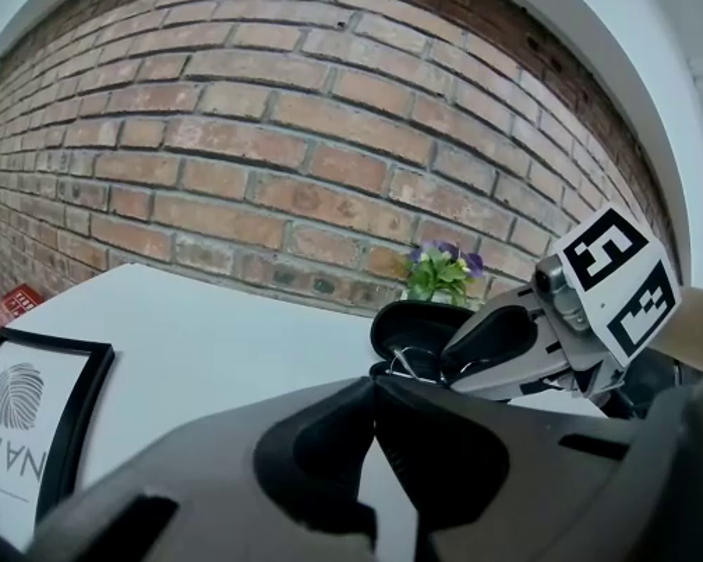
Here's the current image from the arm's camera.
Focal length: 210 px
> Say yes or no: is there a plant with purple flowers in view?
Yes, there is.
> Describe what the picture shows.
A wrist-camera view shows gripper fingers over a white surface by a brick wall, with a second gripper carrying black-and-white markers, a dark object between them, a small flowering plant and a black-framed sign.
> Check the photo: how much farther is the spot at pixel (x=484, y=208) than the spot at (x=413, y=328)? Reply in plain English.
That's about 6.9 cm.
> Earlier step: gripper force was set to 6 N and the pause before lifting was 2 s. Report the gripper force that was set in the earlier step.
6 N
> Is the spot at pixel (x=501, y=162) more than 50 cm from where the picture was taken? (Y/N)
N
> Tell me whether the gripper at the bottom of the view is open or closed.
The gripper looks closed, with its fingertips meeting.
